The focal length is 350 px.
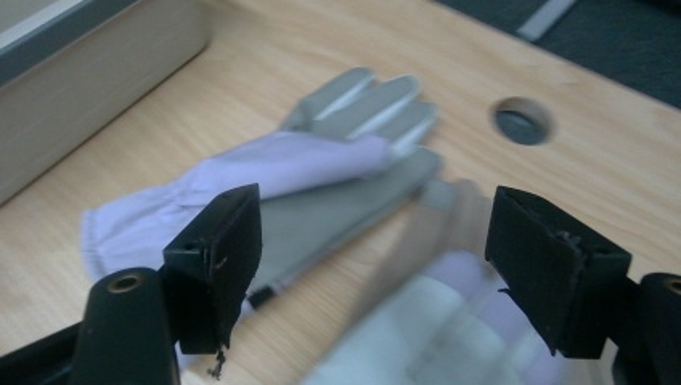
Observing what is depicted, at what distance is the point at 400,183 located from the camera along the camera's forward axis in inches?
9.18

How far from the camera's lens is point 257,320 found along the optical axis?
0.214m

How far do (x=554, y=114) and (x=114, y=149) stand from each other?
1.164 feet

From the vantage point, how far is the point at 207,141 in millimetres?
277

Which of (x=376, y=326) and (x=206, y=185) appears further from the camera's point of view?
(x=206, y=185)

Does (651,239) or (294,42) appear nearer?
(651,239)

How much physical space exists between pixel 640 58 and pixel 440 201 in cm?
140.4

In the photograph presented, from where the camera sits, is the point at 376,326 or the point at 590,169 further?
the point at 590,169

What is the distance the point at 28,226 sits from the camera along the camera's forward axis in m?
0.245

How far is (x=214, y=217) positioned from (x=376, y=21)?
1.052 feet

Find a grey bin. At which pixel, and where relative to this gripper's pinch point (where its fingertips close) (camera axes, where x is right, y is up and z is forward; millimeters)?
(89, 64), offset (-184, 96, 129)

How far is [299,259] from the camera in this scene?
0.207 meters

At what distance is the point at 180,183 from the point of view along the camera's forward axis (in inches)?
8.78

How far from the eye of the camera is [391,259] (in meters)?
0.231

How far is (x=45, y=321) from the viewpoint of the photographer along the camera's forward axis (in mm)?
216

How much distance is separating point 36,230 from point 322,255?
205 mm

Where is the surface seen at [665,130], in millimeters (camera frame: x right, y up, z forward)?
(258, 49, 274)

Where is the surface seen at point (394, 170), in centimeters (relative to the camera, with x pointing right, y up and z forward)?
(3.7, 1.4, 23.5)
